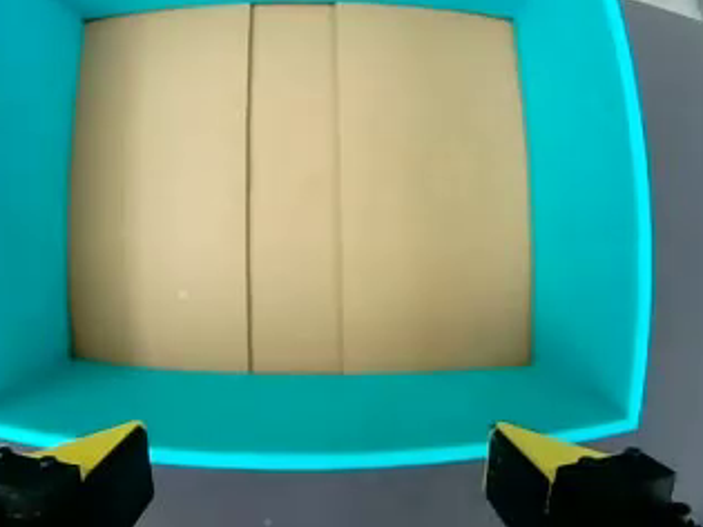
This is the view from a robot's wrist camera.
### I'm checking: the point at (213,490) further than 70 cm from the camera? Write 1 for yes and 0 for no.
0

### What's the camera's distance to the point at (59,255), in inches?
12 in.

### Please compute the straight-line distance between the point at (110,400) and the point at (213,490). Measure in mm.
136 mm.

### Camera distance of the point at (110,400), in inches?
10 in.

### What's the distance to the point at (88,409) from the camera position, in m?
0.23 m.

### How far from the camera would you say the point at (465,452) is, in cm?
21 cm.

